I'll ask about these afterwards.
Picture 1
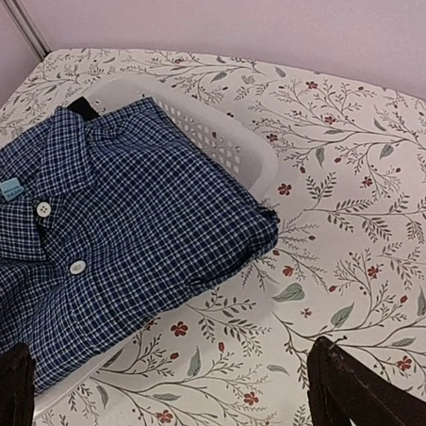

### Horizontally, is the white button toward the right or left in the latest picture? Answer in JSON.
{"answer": "left"}

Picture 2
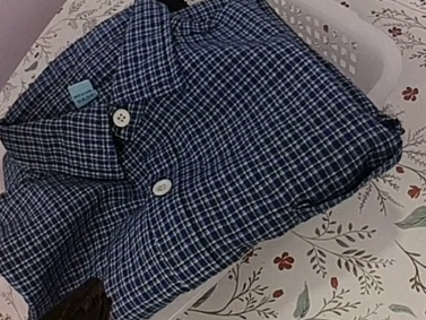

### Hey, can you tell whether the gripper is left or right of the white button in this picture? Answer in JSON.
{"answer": "right"}

